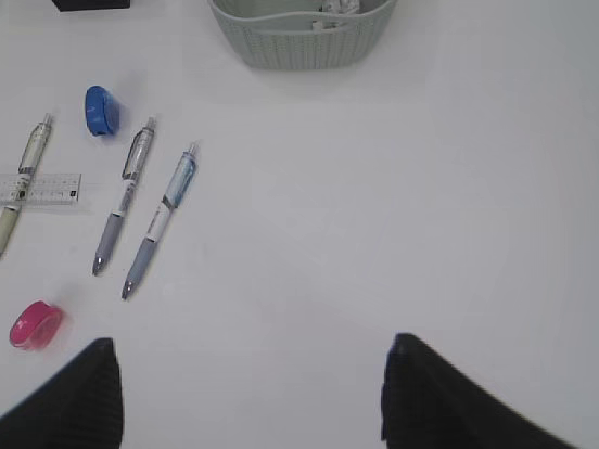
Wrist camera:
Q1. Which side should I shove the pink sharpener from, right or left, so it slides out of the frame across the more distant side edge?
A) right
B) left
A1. B)

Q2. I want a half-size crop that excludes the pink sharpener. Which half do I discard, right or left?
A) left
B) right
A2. A)

